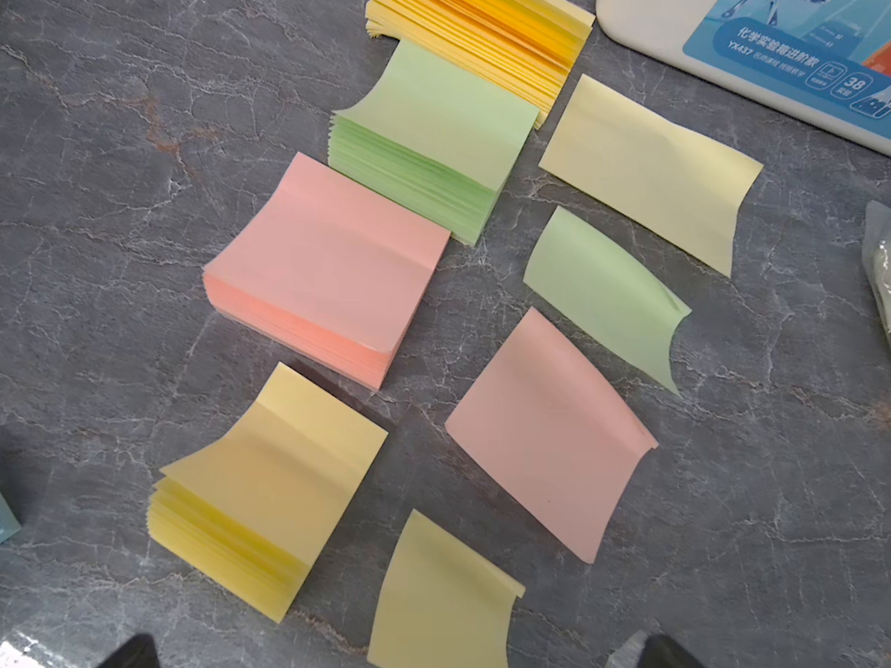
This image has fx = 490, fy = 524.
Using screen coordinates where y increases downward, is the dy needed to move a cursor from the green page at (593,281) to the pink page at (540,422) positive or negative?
positive
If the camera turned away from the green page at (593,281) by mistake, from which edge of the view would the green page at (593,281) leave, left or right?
right
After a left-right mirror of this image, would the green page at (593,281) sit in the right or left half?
left
